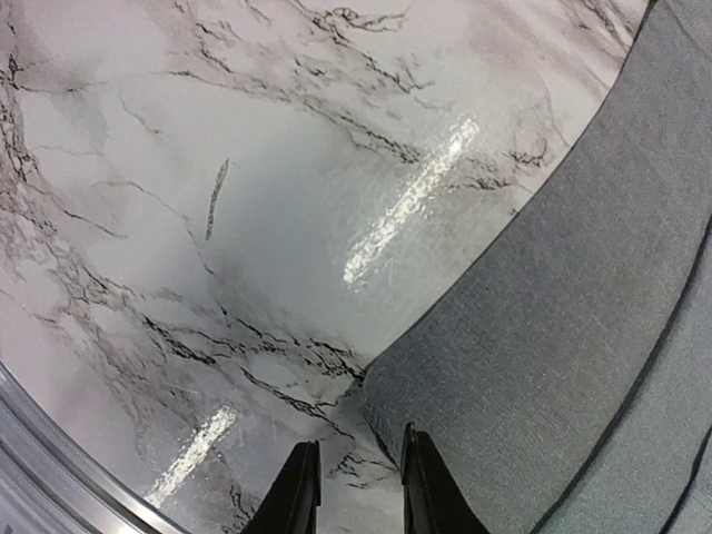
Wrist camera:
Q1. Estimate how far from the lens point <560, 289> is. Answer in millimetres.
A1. That's 134 millimetres.

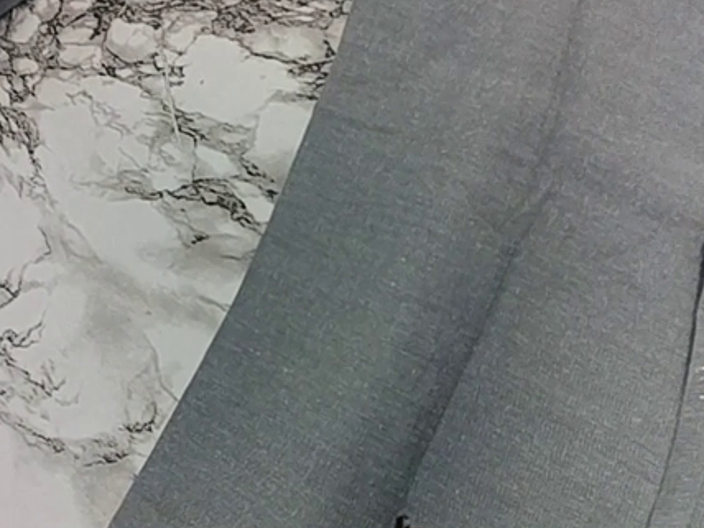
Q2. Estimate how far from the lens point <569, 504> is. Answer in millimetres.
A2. That's 183 millimetres.

